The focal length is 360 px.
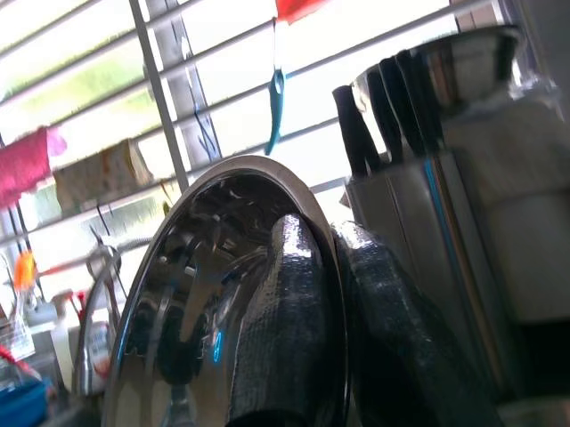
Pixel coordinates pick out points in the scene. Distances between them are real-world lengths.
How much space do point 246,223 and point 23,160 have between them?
92.2 centimetres

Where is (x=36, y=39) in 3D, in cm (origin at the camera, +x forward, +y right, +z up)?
(86.1, -60.4, 40.9)

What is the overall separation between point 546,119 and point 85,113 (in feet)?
2.830

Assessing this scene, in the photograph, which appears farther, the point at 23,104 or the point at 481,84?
the point at 23,104

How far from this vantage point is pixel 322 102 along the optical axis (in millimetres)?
614

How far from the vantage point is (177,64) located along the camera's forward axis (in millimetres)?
717

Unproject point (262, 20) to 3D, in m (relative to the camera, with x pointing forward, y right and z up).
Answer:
(0.657, -0.042, 0.349)

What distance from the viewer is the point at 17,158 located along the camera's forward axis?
0.864 meters

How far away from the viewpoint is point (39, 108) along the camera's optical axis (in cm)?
87.1

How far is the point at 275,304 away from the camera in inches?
2.46

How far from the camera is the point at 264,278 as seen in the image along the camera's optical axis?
7.1cm

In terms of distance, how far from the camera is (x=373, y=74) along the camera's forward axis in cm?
38.1

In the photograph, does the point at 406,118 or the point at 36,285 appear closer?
the point at 406,118

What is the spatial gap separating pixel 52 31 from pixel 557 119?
1018 mm

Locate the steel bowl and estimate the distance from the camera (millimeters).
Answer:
(222, 294), 193 millimeters

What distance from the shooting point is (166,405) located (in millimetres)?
179

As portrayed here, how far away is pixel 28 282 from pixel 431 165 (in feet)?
3.007

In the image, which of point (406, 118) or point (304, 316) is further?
point (406, 118)

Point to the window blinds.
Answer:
(177,98)
